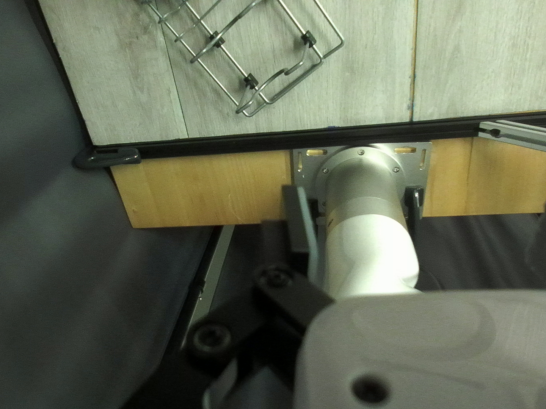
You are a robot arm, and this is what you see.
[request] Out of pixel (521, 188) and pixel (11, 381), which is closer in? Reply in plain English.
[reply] Pixel (11, 381), I think.
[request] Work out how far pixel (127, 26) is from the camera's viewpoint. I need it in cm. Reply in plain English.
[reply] 52.2 cm.
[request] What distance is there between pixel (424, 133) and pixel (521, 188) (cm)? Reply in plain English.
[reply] Somewhere around 16.7 cm.
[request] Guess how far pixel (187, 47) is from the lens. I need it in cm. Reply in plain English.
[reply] Maybe 52.8 cm.
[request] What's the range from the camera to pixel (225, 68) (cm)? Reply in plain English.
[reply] That's 53.7 cm.
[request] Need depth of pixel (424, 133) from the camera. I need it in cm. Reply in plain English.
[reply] Estimated at 54.5 cm.
